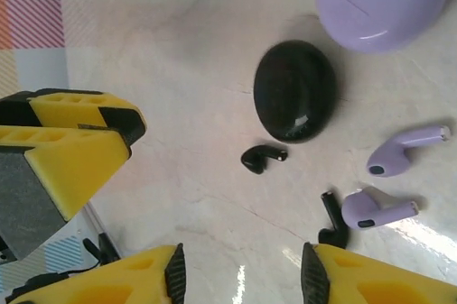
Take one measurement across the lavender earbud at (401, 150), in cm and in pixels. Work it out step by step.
Real span ≈ 2.9 cm
Opposite edges: (371, 173), (436, 125)
Apparent span = √((436 − 371)² + (173 − 125)²) = 81 px
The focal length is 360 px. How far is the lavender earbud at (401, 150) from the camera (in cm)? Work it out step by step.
Depth = focal length × real span ÷ apparent span = 360 × 2.9 ÷ 81 = 12.9 cm
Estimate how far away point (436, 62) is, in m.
0.127
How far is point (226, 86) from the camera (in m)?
0.238
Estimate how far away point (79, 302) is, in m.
0.066
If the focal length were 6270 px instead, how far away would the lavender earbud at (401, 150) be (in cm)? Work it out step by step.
Depth = focal length × real span ÷ apparent span = 6270 × 2.9 ÷ 81 = 224.5 cm
